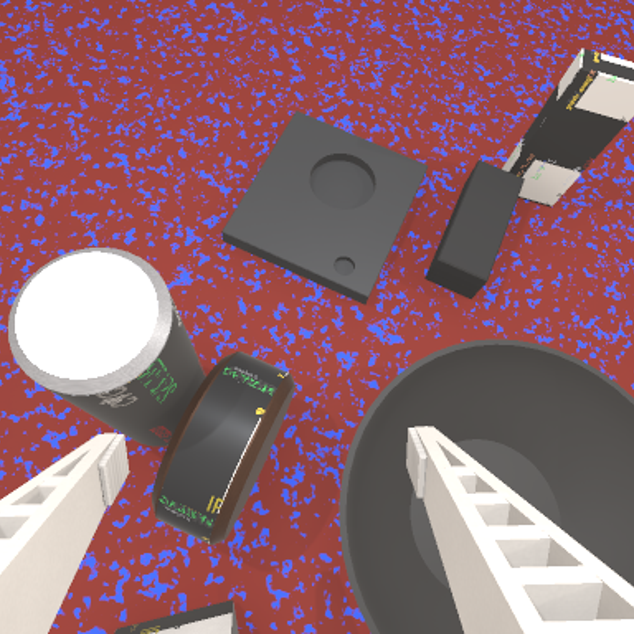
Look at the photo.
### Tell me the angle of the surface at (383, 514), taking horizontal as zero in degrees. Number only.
43

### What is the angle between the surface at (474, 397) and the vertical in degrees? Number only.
46

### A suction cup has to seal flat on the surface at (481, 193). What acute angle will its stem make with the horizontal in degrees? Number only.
90

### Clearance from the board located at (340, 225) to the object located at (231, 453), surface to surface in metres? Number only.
0.077

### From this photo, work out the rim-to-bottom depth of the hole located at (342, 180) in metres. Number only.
0.008

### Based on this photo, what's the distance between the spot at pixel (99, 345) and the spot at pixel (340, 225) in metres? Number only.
0.199

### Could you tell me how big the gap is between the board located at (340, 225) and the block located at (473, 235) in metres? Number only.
0.028

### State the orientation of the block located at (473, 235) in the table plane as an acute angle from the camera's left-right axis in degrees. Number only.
65

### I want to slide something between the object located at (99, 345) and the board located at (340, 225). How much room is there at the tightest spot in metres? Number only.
0.079

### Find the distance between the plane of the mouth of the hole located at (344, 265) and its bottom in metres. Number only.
0.005

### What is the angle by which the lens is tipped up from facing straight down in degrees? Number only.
22

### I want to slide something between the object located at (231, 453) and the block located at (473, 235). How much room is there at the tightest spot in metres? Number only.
0.118

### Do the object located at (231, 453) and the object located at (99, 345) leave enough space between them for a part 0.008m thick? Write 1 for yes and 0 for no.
0

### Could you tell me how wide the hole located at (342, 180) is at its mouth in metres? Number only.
0.045

